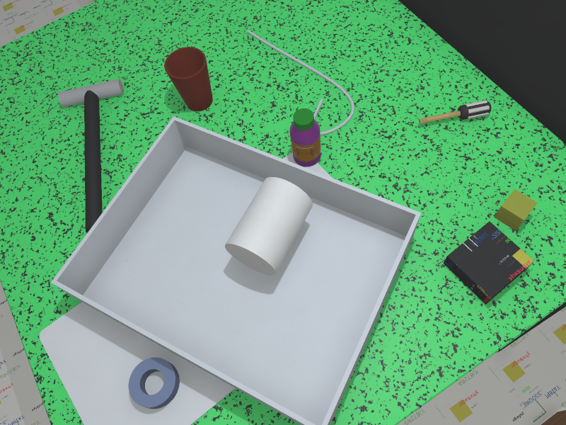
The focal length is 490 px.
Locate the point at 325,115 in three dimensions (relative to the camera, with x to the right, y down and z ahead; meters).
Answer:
(0.071, -0.163, 0.822)

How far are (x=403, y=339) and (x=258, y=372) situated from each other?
19.6 cm

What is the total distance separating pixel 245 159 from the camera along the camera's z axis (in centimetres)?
74.8

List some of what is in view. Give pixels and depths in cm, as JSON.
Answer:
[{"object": "screwdriver", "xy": [463, 112], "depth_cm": 77.3}, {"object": "box", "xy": [487, 262], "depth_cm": 65.1}, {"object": "bottle", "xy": [305, 138], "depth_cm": 71.3}, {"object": "cup", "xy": [194, 84], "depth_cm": 78.4}]

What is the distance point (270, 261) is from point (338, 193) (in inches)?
5.89

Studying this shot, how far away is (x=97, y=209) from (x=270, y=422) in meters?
0.409

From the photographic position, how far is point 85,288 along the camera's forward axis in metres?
0.713

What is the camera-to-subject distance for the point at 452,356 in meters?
0.627

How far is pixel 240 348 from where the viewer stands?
2.151 ft

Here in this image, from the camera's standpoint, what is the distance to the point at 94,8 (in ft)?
3.292

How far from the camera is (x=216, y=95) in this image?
34.10 inches

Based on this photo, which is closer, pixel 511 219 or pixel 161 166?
pixel 511 219

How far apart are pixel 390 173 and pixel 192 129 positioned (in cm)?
31.4

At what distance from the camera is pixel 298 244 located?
716mm

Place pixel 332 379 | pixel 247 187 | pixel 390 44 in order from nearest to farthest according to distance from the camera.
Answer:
1. pixel 332 379
2. pixel 247 187
3. pixel 390 44

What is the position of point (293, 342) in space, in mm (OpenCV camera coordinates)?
(15, 174, 652)

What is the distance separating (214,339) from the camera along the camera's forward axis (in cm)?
66.4

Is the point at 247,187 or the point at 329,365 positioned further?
the point at 247,187
